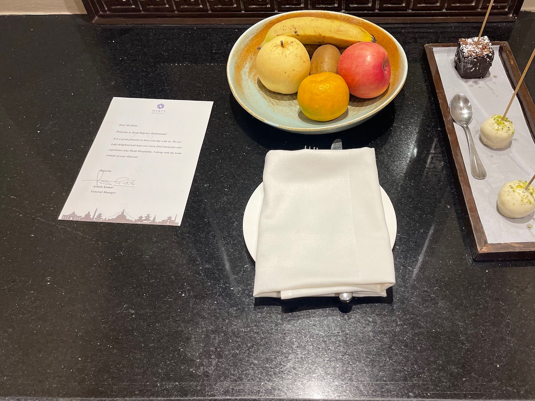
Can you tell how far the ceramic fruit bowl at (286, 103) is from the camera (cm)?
75.5 centimeters
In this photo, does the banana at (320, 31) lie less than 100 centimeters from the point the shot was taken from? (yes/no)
yes
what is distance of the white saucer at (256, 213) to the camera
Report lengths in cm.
64.8 centimeters
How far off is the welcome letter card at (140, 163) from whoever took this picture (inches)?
28.4 inches
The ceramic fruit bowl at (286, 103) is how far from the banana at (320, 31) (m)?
0.117 meters
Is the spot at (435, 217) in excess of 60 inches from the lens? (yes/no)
no
